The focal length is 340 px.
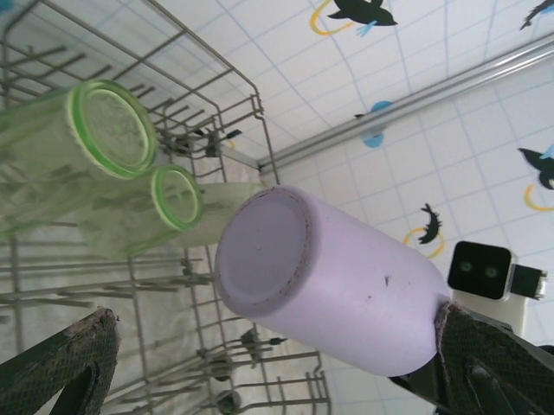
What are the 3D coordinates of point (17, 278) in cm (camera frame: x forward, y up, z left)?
(28.2, -5.9, 21.7)

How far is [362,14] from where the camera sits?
1.515 ft

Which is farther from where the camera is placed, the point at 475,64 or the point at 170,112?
the point at 475,64

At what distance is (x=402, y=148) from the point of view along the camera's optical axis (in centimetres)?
74.1

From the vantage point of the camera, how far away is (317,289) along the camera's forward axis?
128 millimetres

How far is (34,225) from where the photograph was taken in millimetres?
238

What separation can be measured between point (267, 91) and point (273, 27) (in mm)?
144

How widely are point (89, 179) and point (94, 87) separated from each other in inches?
2.08

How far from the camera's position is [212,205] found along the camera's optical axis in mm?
381

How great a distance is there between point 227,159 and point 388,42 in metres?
0.360

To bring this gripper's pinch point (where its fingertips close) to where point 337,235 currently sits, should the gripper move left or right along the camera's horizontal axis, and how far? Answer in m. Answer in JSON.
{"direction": "right", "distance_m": 0.023}

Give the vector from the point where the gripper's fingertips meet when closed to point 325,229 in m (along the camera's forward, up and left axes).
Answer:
(0.038, 0.025, -0.018)

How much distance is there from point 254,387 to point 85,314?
30.6 cm

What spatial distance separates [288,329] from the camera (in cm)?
14.2

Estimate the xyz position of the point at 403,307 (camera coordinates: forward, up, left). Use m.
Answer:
(0.159, -0.046, -0.060)

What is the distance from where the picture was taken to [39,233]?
12.51 inches

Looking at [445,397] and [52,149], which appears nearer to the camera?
[52,149]

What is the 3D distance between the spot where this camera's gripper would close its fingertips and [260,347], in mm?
373

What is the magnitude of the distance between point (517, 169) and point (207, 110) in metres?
0.593

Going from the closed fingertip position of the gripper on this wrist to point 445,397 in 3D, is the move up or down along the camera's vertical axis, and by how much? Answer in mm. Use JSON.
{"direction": "down", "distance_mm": 91}

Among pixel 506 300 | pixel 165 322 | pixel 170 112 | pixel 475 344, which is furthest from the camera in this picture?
pixel 170 112

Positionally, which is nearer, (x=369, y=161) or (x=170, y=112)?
(x=170, y=112)

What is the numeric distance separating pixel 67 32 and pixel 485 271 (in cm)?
48.0

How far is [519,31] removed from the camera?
0.589 m

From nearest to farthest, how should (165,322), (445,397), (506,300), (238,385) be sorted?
(445,397), (506,300), (165,322), (238,385)

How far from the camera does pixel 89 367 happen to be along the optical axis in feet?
0.269

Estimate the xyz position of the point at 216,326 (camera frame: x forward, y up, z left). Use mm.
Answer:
(500, -173, 87)
